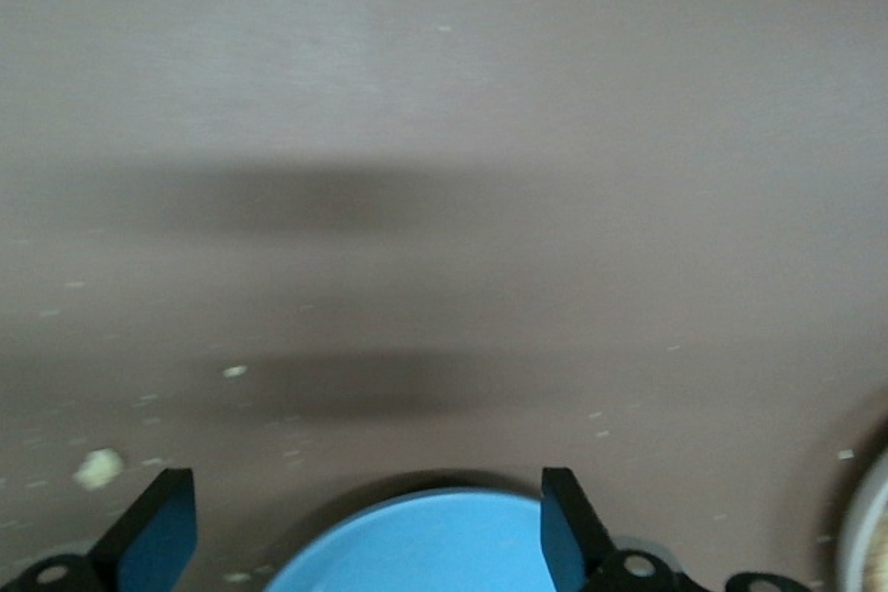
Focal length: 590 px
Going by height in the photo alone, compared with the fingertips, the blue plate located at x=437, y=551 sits lower.
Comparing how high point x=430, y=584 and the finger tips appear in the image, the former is lower.
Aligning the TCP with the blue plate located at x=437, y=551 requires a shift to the right.
